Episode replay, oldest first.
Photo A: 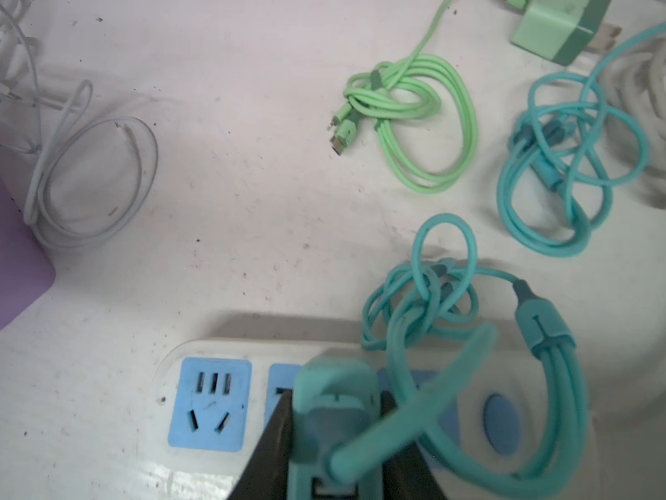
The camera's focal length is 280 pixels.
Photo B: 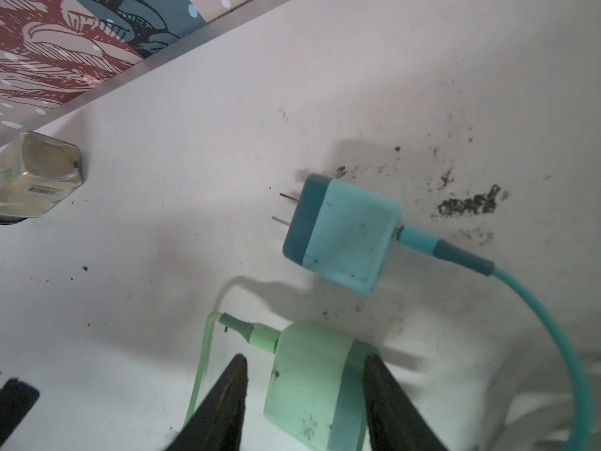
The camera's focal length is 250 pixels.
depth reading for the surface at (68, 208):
26 cm
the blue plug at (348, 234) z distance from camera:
11 cm
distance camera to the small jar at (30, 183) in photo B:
22 cm
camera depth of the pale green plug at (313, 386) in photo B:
11 cm
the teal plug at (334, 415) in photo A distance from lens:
7 cm
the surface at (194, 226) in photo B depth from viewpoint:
18 cm
